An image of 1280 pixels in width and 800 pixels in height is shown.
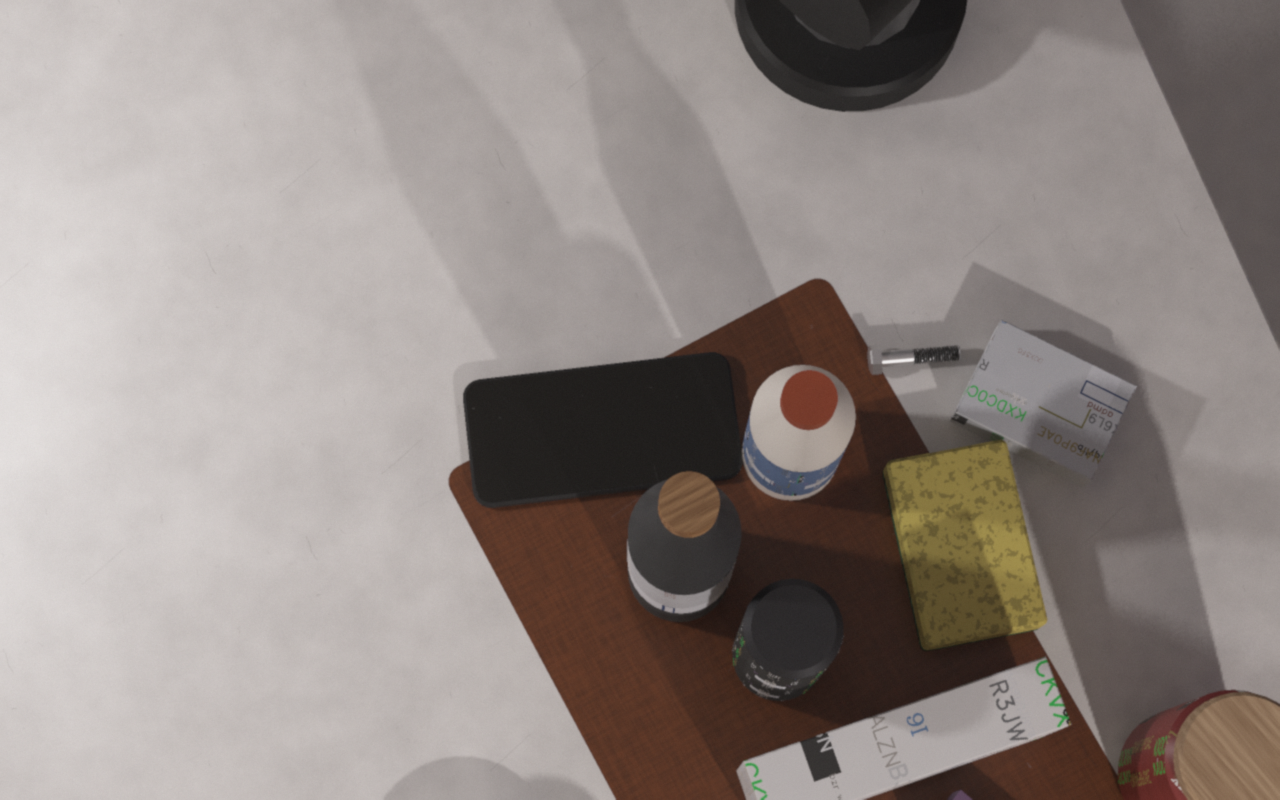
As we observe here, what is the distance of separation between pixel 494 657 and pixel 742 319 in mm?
250

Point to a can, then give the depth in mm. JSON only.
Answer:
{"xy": [787, 639], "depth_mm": 1199}

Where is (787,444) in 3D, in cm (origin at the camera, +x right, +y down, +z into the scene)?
(8.0, 2.4, 123.9)

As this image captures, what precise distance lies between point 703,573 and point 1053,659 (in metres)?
0.259

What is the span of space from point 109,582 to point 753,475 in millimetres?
382

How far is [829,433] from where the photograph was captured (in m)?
1.235

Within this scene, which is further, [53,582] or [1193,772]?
[53,582]

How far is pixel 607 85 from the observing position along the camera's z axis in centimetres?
140.7

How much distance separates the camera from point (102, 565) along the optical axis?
1341 millimetres

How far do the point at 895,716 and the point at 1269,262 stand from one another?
1.260 meters

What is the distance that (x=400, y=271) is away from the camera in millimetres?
1381

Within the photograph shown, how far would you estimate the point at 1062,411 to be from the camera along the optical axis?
4.388ft

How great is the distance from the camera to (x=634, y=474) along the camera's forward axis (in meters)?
1.345

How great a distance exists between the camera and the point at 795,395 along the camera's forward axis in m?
1.212

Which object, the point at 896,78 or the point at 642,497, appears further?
the point at 896,78

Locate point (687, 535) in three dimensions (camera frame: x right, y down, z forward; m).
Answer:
(0.023, 0.066, 1.123)

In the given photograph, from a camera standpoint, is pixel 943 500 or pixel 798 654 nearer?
pixel 798 654

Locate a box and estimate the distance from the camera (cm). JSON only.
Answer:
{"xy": [1043, 403], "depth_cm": 133.8}

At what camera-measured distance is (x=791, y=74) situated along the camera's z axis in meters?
1.375
